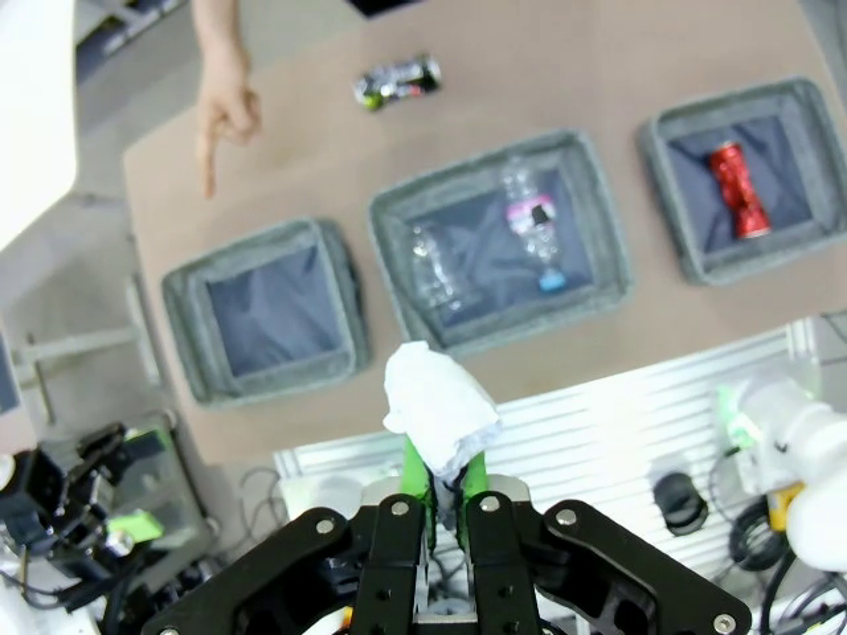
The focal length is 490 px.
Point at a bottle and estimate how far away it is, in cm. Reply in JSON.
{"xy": [531, 212], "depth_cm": 56.4}
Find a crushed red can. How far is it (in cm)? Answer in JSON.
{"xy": [751, 221], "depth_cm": 50.4}
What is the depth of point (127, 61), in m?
1.69
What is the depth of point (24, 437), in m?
1.10
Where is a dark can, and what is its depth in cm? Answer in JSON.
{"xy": [413, 78], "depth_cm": 58.4}
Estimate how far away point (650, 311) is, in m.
0.60
